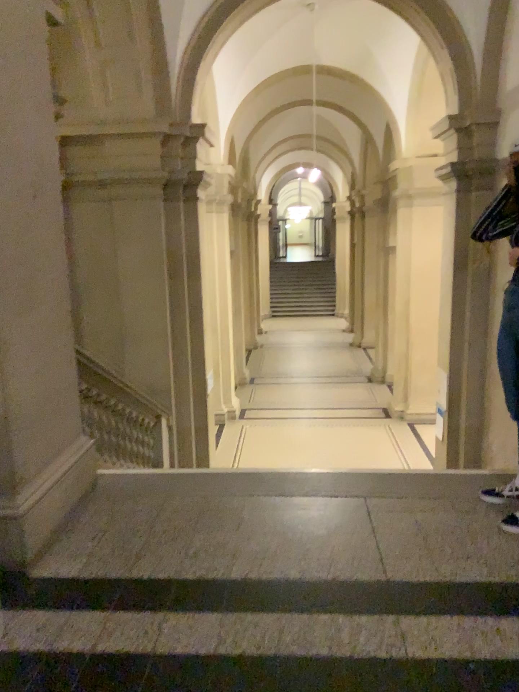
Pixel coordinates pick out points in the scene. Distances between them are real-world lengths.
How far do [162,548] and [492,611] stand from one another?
1288 millimetres

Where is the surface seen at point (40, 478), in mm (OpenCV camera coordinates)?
(-932, 599, 2445)

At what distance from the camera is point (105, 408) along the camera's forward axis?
4633 millimetres

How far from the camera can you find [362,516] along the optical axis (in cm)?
265

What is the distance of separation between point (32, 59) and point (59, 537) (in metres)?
2.06

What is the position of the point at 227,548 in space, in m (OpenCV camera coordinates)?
(-0.13, 0.88, 2.39)

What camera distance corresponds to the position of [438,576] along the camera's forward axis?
2168mm

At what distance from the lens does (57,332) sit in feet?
8.75

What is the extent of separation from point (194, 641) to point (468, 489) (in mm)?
1615

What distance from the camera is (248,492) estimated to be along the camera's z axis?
291 cm

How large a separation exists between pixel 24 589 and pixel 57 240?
58.8 inches

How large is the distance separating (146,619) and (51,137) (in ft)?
6.92

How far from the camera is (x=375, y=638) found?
184cm

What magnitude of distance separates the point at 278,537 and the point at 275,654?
2.24 feet

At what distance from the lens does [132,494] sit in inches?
114

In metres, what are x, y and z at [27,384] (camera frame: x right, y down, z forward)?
(-0.95, 0.19, 2.35)

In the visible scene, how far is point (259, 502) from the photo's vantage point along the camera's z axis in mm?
2803

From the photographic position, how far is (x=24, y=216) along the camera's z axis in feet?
7.63
